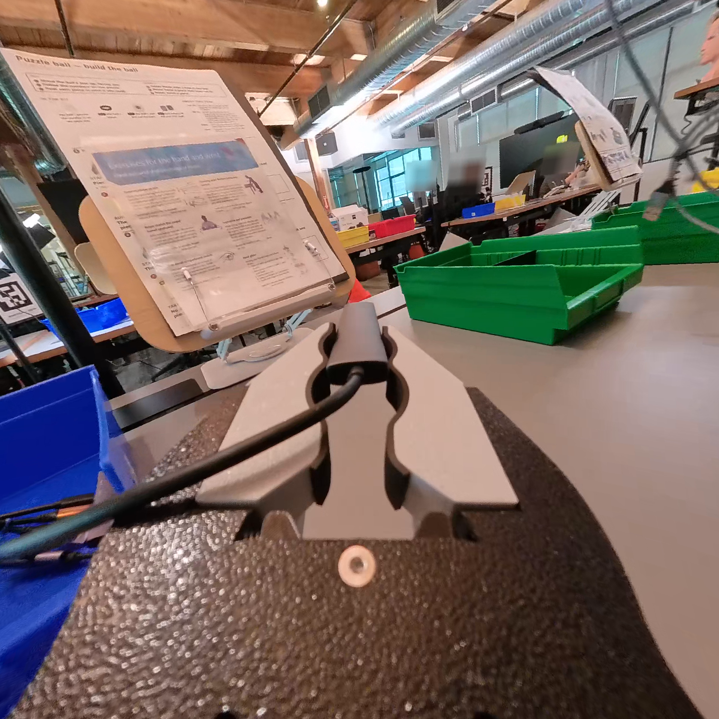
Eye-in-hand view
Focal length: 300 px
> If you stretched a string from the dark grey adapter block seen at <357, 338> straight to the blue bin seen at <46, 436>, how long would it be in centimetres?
approx. 42.2 centimeters
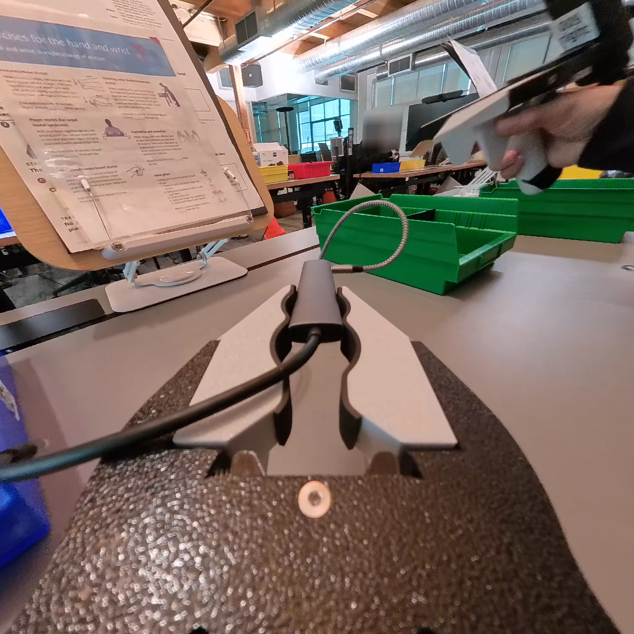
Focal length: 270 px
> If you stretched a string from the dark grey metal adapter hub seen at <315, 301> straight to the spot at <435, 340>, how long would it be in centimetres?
approx. 22.2 centimeters
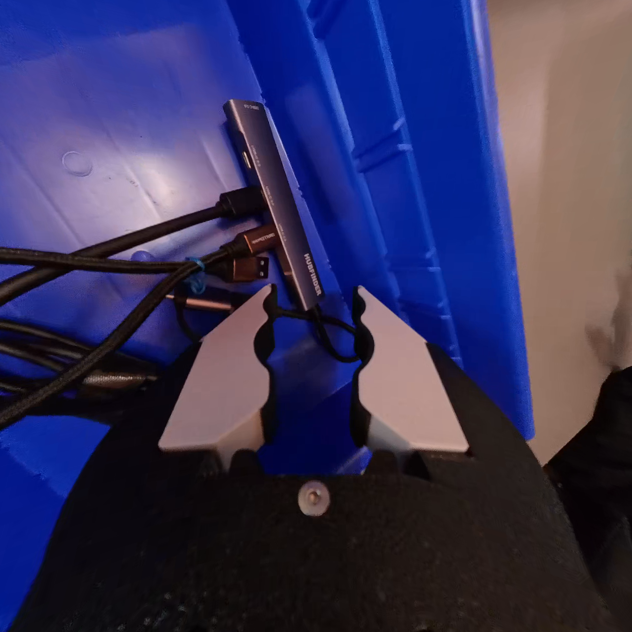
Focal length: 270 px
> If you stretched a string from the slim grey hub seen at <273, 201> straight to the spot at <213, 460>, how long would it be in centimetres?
approx. 11.6 centimeters
